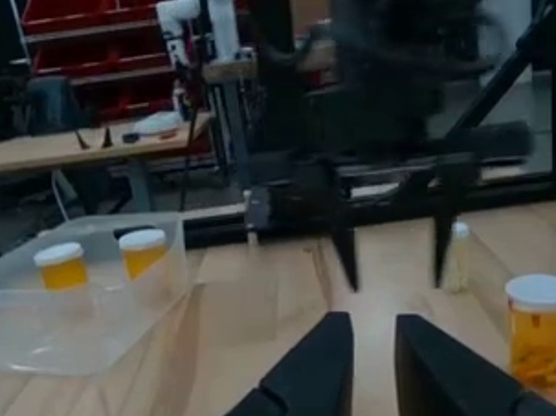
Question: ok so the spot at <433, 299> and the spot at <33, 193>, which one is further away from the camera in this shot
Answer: the spot at <33, 193>

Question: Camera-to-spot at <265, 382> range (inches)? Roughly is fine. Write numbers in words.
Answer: three inches

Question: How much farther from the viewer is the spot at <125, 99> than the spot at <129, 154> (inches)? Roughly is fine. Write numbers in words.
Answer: one hundred five inches

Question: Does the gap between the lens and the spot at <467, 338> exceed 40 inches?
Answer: no

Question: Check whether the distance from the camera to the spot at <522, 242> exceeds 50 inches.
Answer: no

